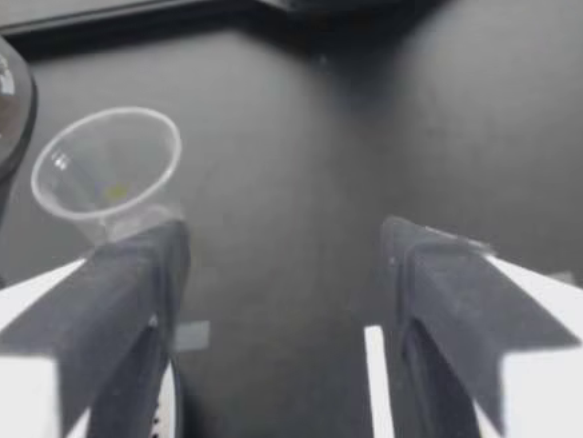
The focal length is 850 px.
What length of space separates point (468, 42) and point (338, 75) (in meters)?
0.099

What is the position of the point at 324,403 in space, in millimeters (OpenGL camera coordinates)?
(18, -99, -459)

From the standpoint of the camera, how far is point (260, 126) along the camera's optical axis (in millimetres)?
607

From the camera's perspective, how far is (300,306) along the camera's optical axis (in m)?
0.501

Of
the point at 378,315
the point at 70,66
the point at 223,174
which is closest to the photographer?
the point at 378,315

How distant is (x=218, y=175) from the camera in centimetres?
58.3

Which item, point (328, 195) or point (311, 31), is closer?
point (328, 195)

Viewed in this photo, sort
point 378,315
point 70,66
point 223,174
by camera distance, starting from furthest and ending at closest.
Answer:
point 70,66 → point 223,174 → point 378,315

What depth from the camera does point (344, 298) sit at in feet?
1.638

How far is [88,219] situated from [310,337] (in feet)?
0.476

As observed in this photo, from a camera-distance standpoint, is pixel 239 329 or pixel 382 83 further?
pixel 382 83

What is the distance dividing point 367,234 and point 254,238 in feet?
0.237

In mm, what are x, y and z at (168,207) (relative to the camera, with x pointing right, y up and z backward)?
(-77, 7, -535)

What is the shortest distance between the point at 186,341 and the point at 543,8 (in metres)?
0.363

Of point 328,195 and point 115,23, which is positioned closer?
point 328,195

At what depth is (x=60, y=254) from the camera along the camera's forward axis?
1.853 feet

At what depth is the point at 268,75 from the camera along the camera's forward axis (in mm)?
641

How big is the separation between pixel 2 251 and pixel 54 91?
6.32 inches

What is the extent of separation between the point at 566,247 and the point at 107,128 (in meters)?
0.292

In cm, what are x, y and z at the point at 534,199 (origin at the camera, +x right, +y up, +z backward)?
(14.8, 1.2, -51.9)

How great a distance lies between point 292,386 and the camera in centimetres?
46.9

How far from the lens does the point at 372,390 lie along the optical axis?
18.03 inches

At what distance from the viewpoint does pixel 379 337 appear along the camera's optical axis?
478 mm
